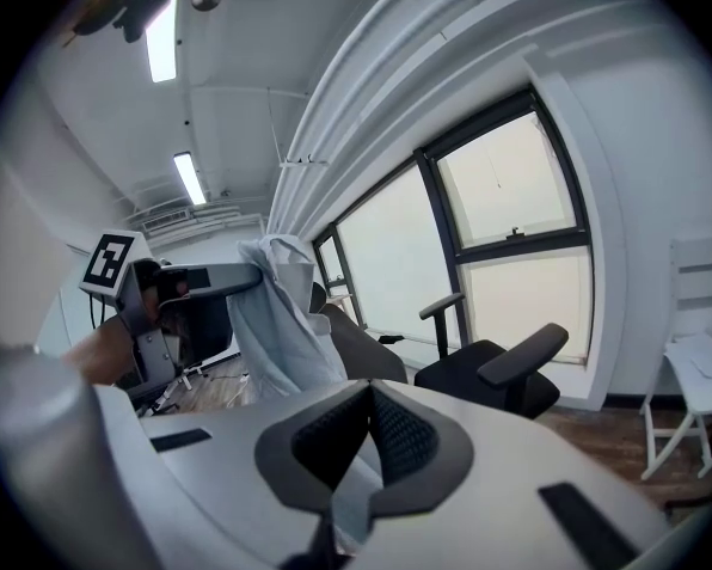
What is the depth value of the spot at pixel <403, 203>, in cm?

~152.3 centimetres

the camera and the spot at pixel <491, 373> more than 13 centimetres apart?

Yes

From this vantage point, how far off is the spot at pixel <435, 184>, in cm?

~114.5 centimetres

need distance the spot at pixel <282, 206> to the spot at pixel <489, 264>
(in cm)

~215.9 centimetres

